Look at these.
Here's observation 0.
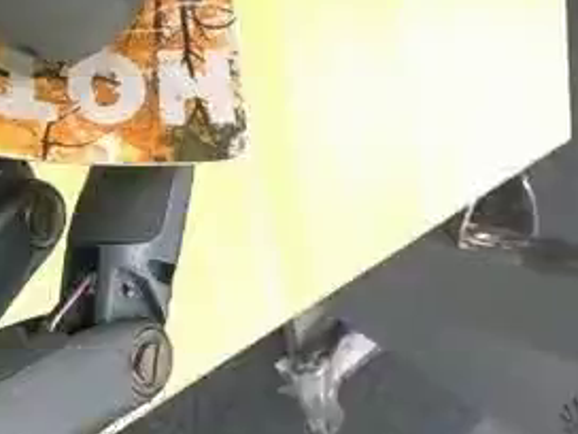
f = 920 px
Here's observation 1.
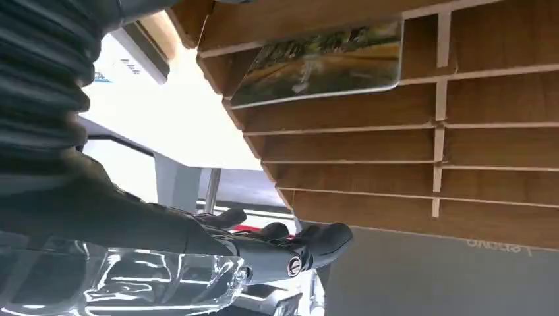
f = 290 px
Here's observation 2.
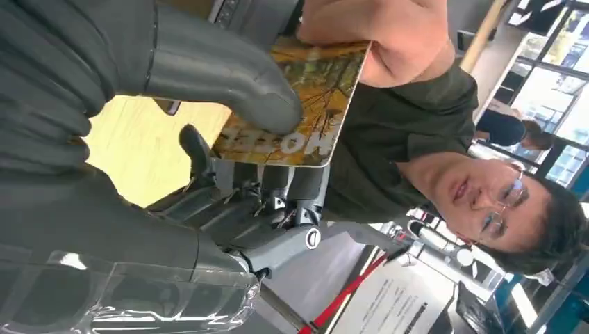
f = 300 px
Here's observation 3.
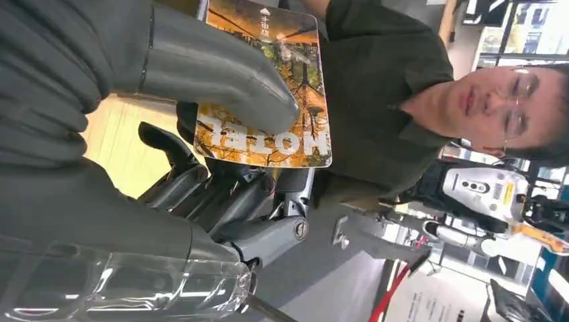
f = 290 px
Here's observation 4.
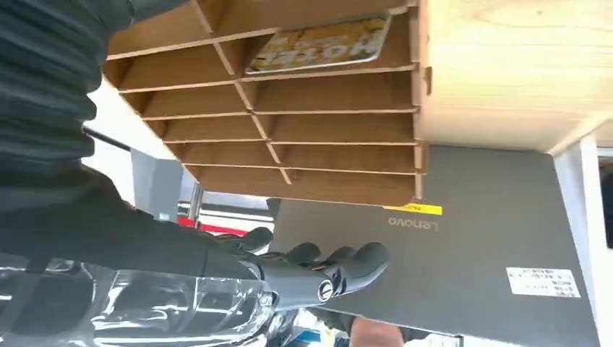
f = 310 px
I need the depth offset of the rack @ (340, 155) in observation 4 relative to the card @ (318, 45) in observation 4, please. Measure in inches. approx. 3.7 inches
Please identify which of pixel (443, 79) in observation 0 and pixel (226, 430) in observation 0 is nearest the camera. pixel (443, 79) in observation 0
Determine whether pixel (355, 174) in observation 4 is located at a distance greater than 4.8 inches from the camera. yes
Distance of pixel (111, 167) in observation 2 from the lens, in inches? approx. 16.8 inches
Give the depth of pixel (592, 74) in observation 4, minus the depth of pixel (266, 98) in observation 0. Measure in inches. -4.6 inches
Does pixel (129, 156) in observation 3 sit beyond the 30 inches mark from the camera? no
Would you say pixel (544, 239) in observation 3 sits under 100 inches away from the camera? yes
